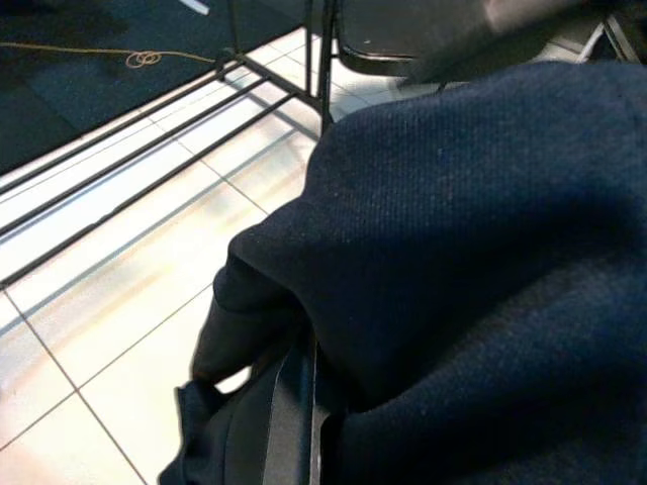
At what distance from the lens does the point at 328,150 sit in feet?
0.232

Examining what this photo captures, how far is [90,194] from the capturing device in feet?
3.326

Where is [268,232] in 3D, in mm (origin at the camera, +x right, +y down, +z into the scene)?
(-11, -1, 77)

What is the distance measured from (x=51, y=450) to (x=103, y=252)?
40.4cm

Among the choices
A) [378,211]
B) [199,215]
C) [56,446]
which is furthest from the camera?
[199,215]

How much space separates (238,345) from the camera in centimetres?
13.6

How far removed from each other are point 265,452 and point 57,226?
3.571 ft

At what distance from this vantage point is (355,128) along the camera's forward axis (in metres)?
0.067

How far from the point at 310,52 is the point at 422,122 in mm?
1044

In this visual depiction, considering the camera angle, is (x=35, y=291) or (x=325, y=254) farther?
(x=35, y=291)

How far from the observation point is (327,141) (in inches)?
2.84

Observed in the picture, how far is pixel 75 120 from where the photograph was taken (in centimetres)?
115.2

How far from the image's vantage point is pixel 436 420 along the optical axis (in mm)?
60

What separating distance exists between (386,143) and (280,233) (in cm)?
2.5

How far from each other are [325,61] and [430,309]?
3.153 ft

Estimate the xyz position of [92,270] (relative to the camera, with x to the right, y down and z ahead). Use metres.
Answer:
(-0.516, 0.066, 0.902)

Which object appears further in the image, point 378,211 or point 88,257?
point 88,257

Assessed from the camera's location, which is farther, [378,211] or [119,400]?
[119,400]

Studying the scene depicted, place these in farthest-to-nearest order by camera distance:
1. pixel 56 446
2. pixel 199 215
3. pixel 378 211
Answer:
pixel 199 215, pixel 56 446, pixel 378 211

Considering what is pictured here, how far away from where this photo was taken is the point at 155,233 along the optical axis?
96.1 centimetres

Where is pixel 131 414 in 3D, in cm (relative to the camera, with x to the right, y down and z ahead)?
(-35.8, 32.3, 75.3)

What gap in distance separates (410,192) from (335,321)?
27 millimetres

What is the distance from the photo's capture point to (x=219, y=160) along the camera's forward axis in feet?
3.627
